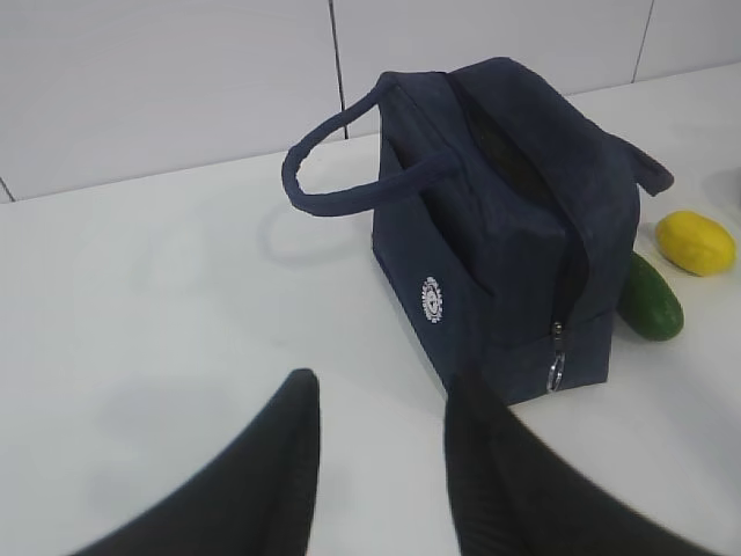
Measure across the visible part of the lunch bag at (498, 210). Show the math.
True span ~ 25.8 cm
Edge pixels: (384, 73), (610, 343)
Span in the image = sqrt((610 - 384)**2 + (343 - 73)**2) = 352 px
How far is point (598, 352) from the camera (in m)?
0.413
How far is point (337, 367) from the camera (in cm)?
47.2
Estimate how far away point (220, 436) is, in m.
0.433
